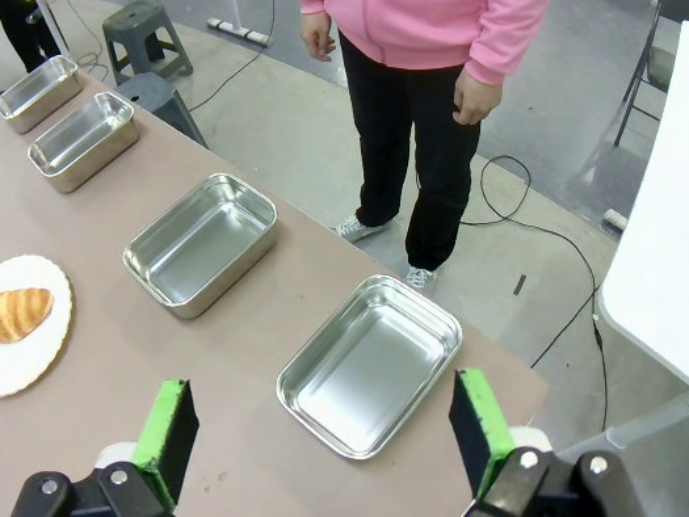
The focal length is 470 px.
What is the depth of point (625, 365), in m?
1.294
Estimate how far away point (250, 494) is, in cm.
45.4
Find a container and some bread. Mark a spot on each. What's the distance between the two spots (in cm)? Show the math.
Container: pixel (366, 370), depth ≈ 51.3 cm
Bread: pixel (13, 312), depth ≈ 55.6 cm
Offset across the image ≈ 46.2 cm
Depth offset = 55.6 − 51.3 = 4.3 cm
Total distance = √(offset across the image² + depth offset²) = √(46.2² + 4.3²) = 46.4 cm
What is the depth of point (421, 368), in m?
0.507
